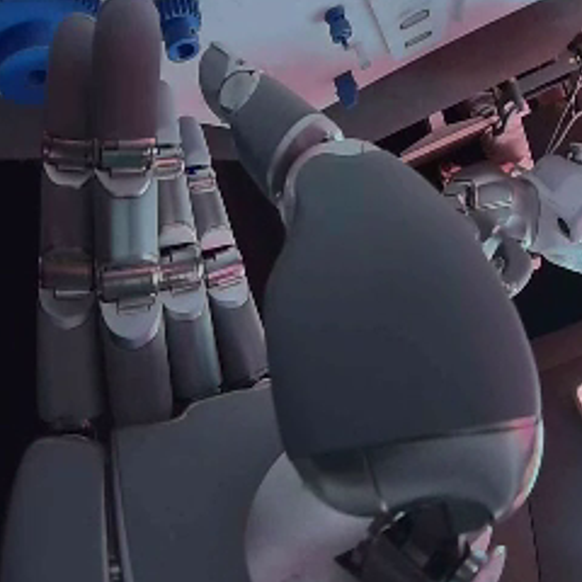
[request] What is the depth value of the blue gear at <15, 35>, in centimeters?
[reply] 7.3
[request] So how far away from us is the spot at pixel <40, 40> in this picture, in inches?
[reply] 3.1
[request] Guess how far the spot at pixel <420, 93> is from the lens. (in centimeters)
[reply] 42.6
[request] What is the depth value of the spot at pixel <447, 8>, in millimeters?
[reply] 182
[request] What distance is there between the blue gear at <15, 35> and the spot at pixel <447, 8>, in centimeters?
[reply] 25.8
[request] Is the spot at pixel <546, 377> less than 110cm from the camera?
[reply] nope
